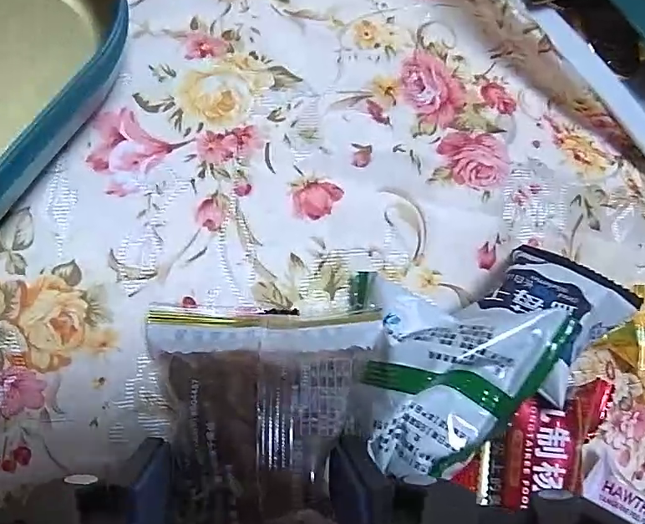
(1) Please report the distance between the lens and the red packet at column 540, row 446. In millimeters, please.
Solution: Its depth is about 173 mm.
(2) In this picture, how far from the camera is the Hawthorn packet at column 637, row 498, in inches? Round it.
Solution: Roughly 9 in.
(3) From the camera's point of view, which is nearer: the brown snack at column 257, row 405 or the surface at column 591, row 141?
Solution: The brown snack at column 257, row 405 is the nearer one.
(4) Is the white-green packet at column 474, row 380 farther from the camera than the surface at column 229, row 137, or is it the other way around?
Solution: The surface at column 229, row 137 is further.
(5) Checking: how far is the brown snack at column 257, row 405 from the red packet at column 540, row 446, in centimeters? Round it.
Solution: approx 9 cm
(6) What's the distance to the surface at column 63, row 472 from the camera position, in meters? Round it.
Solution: Looks like 0.16 m.
